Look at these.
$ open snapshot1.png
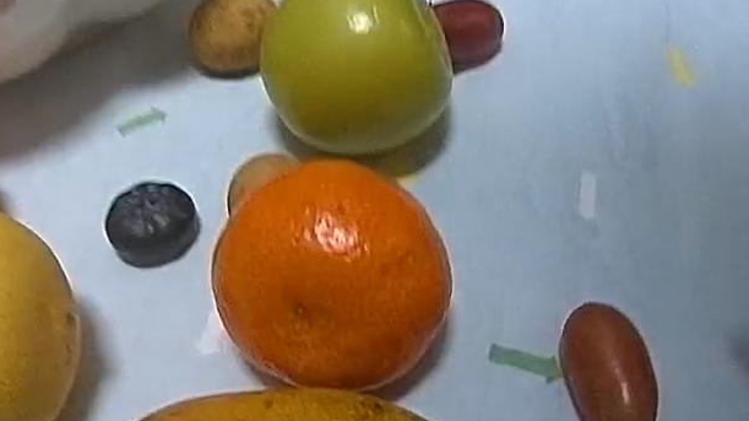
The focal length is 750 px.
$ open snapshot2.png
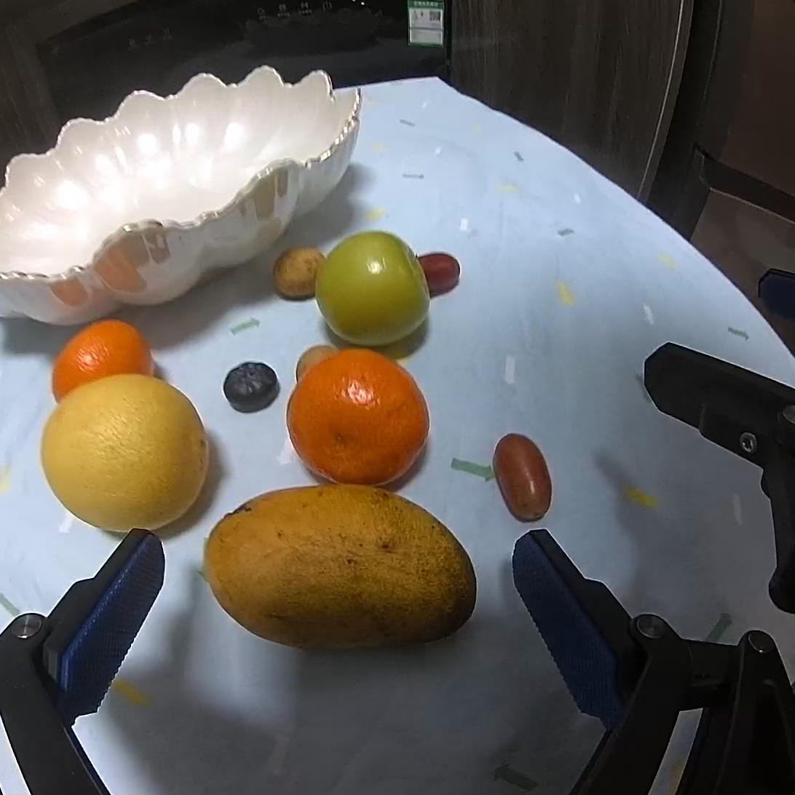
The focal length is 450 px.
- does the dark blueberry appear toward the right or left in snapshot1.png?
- left
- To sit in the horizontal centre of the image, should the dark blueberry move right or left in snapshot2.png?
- right
